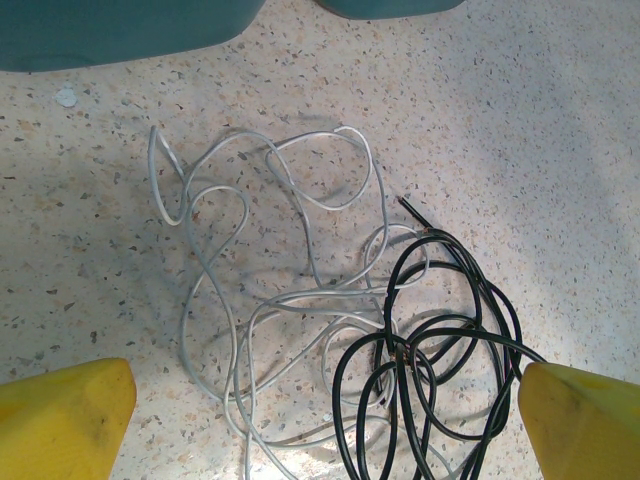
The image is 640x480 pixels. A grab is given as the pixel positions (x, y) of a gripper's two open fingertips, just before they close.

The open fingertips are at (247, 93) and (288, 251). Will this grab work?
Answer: Yes

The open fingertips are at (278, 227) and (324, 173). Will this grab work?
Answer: Yes

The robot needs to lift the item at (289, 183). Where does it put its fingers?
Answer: [[262, 206], [301, 152]]

